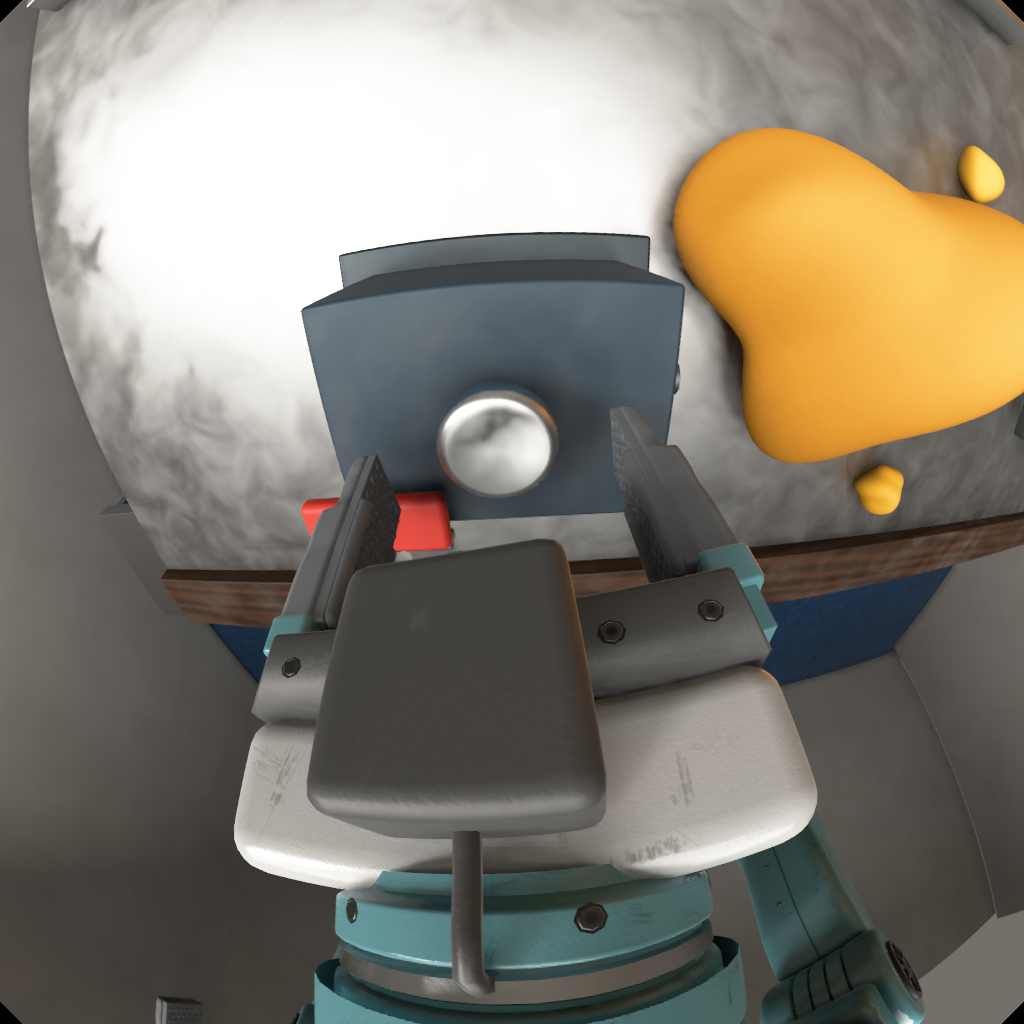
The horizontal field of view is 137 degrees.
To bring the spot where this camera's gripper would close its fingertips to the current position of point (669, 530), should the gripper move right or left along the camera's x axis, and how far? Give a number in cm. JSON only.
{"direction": "right", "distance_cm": 4.2}

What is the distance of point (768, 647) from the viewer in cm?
5.8

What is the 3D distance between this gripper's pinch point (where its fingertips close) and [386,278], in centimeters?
12.0

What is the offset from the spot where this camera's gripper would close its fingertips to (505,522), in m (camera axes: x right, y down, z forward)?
(0.000, 0.028, 0.213)

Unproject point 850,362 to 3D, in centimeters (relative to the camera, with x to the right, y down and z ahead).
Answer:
(18.5, -8.2, 17.2)

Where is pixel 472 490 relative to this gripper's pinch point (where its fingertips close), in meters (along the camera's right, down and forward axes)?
(-0.010, 0.011, 0.001)

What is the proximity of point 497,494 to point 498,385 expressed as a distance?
0.041 meters

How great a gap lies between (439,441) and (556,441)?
0.041 meters

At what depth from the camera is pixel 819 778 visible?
1709mm

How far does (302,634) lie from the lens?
79 mm

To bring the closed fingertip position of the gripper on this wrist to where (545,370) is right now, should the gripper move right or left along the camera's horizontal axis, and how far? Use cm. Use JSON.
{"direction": "right", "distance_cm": 1.8}

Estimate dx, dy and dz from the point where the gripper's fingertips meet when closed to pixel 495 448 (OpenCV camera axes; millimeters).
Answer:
(-1, -3, -10)

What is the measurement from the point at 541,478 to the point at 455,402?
0.042 meters

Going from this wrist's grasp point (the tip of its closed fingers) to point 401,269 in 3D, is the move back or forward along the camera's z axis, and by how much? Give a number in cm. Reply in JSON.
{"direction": "forward", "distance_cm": 6.4}

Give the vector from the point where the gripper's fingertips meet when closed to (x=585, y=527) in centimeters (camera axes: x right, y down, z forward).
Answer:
(7.1, 3.3, 21.9)

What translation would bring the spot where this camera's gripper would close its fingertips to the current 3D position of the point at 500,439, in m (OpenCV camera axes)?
(0.001, -0.006, -0.012)

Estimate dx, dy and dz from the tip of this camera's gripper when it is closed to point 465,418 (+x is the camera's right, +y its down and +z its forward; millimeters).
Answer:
(-10, -12, -17)

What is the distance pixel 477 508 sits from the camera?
20.1 centimetres

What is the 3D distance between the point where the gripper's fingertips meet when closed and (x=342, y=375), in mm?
73

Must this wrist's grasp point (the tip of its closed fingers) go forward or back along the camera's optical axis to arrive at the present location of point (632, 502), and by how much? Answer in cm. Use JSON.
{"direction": "back", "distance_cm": 2.2}
